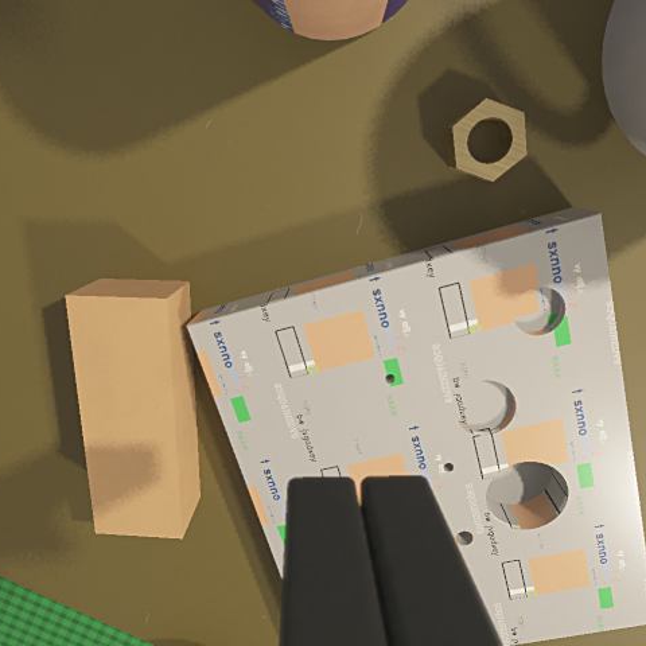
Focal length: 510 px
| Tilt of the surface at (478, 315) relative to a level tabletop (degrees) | 0 |
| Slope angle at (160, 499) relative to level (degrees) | 0 |
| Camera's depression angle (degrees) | 73 |
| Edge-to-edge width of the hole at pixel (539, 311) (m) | 0.020 |
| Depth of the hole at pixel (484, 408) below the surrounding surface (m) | 0.004 |
